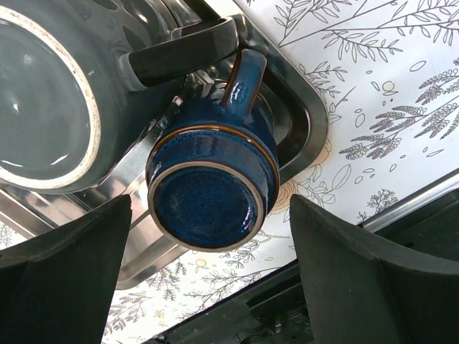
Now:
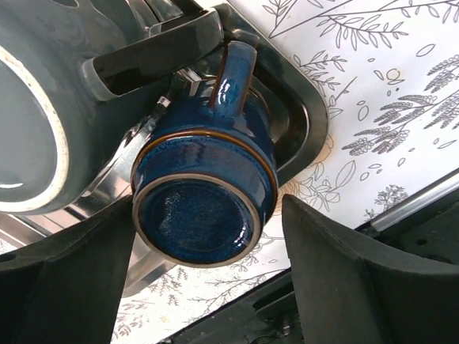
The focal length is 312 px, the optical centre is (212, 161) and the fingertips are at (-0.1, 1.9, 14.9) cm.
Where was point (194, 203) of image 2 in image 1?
[205, 190]
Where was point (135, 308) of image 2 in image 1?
[132, 302]
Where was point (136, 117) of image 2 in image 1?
[155, 112]
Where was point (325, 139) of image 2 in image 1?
[324, 143]
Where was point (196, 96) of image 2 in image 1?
[208, 97]
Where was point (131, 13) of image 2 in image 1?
[156, 18]
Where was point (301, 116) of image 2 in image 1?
[304, 119]
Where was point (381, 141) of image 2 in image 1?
[375, 147]
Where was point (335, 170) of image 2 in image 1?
[332, 173]
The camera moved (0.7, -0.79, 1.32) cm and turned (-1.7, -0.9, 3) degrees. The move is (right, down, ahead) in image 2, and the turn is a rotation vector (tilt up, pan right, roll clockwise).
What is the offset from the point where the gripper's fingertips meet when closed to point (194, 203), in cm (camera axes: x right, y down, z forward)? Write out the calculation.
Match in image 1: (205, 190)
Lens distortion: small
Corrected for the turn = (205, 190) rotated by (1.7, 0.9, -3) degrees = (211, 181)
Parallax in y = 181 - 203 = -22 px
Pixels from centre = 181 - 161 = 20 px
Depth = (focal length * move down - pixels from centre * move ahead) / parallax = (312 * (-0.79) - 20 * 1.32) / (-22) = (-246.48 - 26.4) / (-22) = -272.88 / (-22) = 12.4 cm
Right of the camera = (x - centre x) * depth / focal length = (194 - 212) * 12.4 / 312 = -0.7 cm
Down from the camera = (y - centre y) * depth / focal length = (203 - 161) * 12.4 / 312 = 1.7 cm
From the fingertips = (right, down, depth) - fingertips = (-0.7, 1.7, 12.4) - (-0.1, 1.9, 14.9) = (-0.6, -0.2, -2.5) cm
Between the fingers? no
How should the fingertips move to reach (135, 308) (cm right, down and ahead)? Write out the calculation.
Match in image 1: (132, 302)
Lens distortion: small
Corrected for the turn = (132, 302) rotated by (1.7, 0.9, -3) degrees = (145, 294)
Parallax in y = 294 - 308 = -14 px
Pixels from centre = 294 - 161 = 133 px
Depth = (focal length * move down - pixels from centre * move ahead) / parallax = (312 * (-0.79) - 133 * 1.32) / (-14) = (-246.48 - 175.56) / (-14) = -422.04 / (-14) = 30.1 cm
Right of the camera: about -7.5 cm
Down from the camera: about 14.4 cm
From the fingertips = (right, down, depth) - fingertips = (-7.5, 14.4, 30.1) - (-0.1, 1.9, 14.9) = (-7.4, 12.5, 15.2) cm
Between the fingers? no
